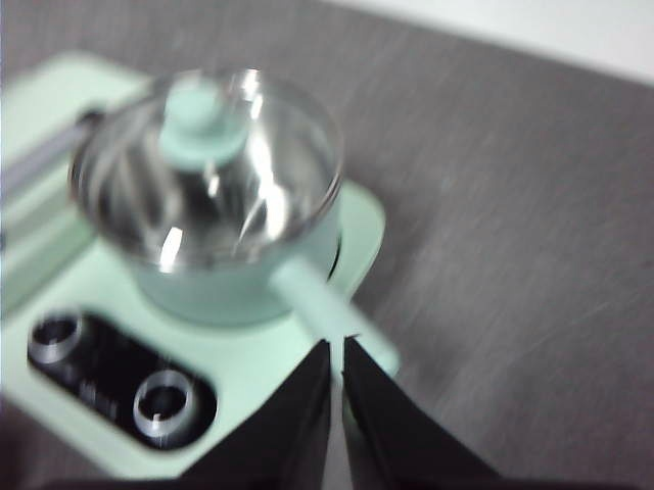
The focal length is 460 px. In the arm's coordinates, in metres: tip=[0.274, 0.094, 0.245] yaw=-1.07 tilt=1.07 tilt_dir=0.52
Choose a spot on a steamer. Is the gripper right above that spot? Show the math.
Steamer: pixel (246, 277)
Going straight down, the gripper lands: below the picture
Gap right in the picture ≈ -0.052 m
Gap up in the picture ≈ 0.090 m
Picture right, in the arm's axes = (cos(yaw), sin(yaw)) = (cos(-1.07), sin(-1.07)) = (0.480, -0.877)
Picture up, in the arm's axes = (-sin(yaw), cos(yaw)) = (0.877, 0.480)
Move = gap right × picture right + gap up × picture up = -0.052 × (0.480, -0.877) + 0.090 × (0.877, 0.480) = (0.054, 0.089) m
New position = tip + move = (0.274, 0.094) + (0.054, 0.089) = (0.328, 0.183) m
Length of the move = √(0.054² + 0.089²) = 0.104 m
Lined up (within 0.02 m)? 0.104 ≥ 0.02, so no
